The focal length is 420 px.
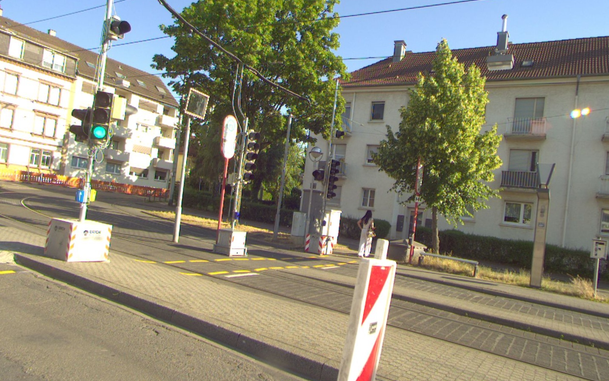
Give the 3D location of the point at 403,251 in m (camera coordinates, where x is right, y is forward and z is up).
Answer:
(3.55, 14.94, -2.11)

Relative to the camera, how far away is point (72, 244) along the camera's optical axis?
680 cm

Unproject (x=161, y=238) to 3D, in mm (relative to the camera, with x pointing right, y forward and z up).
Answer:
(-4507, 13265, -1458)

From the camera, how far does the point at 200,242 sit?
45.4 feet

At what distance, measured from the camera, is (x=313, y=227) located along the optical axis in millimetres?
16234

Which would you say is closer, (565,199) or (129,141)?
(565,199)

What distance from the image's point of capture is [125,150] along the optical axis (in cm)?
5215

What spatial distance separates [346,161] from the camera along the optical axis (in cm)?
2965

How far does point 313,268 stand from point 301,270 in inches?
50.2

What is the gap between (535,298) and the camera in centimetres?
1054

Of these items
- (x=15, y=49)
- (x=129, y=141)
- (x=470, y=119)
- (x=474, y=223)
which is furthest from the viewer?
(x=129, y=141)

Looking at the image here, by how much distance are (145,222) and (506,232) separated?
19347mm

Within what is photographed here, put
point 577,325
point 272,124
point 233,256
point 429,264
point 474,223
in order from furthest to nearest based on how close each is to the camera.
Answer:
point 474,223 → point 272,124 → point 429,264 → point 233,256 → point 577,325

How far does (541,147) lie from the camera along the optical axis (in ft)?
76.9

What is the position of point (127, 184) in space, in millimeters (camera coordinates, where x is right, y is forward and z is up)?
(-22041, 52701, 738)

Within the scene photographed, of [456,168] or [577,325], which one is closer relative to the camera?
[577,325]

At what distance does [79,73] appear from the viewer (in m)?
46.9

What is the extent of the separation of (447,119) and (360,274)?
6263 millimetres

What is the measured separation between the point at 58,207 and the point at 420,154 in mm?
16122

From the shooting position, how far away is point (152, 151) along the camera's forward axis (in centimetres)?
5523

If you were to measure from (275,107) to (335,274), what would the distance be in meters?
11.2

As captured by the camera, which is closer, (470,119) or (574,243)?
(470,119)

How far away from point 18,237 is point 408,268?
10.5 metres
